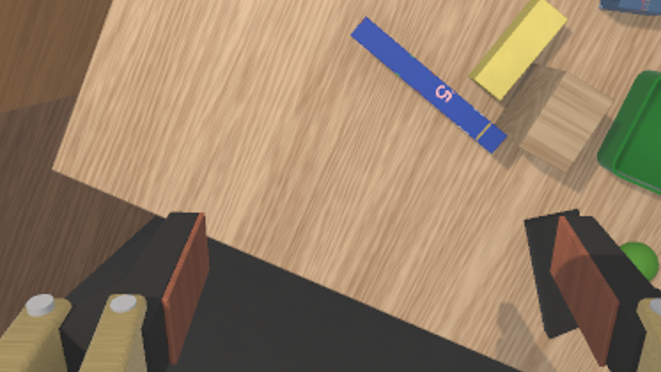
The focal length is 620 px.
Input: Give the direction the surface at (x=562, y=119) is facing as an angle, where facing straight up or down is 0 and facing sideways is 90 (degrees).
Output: around 0°
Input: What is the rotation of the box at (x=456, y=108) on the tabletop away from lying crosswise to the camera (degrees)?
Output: around 39°
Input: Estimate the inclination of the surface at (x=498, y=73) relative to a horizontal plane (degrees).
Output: around 0°
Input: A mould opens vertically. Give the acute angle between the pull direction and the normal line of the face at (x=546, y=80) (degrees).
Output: around 90°
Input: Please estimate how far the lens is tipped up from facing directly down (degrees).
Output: around 15°
